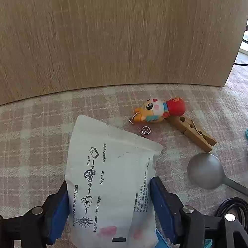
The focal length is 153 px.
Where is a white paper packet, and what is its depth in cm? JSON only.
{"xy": [110, 187], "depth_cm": 10.1}
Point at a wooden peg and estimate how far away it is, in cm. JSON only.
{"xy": [192, 130], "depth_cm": 13.1}
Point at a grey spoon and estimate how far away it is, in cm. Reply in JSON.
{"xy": [210, 175], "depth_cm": 12.3}
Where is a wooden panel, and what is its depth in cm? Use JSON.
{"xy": [78, 33], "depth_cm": 11.9}
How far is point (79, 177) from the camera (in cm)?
10.3
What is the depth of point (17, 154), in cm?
13.0
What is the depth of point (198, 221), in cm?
6.2
